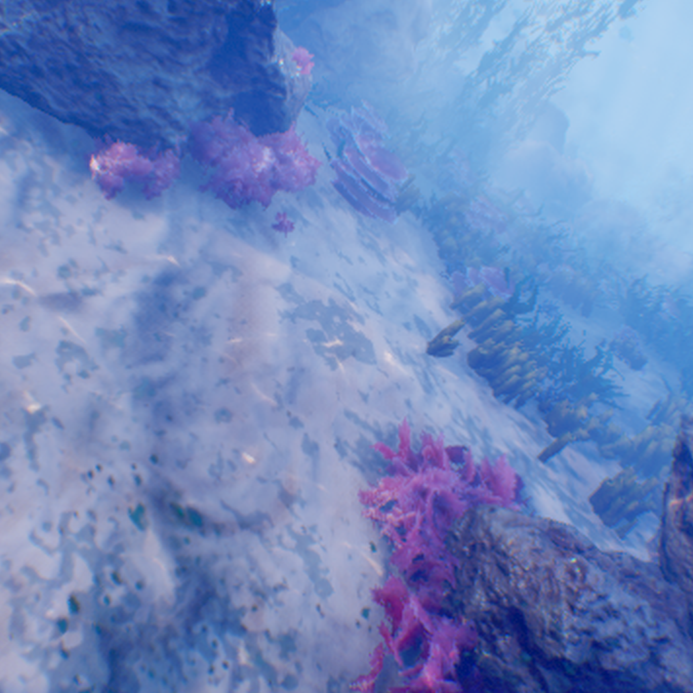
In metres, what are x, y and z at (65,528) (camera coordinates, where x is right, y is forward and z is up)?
(-2.09, 4.62, -1.34)

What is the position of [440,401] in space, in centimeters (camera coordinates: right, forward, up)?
(124, 840, -72)

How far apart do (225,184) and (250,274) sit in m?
1.36

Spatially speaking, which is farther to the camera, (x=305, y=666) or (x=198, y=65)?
(x=198, y=65)

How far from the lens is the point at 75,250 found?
21.2 ft

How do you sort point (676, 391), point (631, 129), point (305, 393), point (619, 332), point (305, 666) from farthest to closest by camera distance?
point (631, 129) > point (619, 332) > point (676, 391) > point (305, 393) > point (305, 666)

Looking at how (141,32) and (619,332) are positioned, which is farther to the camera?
(619,332)

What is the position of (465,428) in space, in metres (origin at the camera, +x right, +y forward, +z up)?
(1.57, 8.36, -1.08)

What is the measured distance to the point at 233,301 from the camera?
719 centimetres

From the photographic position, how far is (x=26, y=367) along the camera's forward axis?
533cm

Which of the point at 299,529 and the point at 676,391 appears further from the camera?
the point at 676,391

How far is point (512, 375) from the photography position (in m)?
9.52

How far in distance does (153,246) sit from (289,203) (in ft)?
9.27

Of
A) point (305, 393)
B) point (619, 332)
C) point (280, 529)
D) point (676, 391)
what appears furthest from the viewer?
point (619, 332)

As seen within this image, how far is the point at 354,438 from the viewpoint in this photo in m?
6.88

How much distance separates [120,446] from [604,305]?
14.1m

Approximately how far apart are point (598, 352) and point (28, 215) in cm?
1032

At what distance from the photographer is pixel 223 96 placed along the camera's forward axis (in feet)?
26.1

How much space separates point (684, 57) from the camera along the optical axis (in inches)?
2650

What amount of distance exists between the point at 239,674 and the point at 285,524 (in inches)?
54.5

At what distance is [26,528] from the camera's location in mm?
4454

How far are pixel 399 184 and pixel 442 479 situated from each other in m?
6.17

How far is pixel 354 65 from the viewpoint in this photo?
525 inches
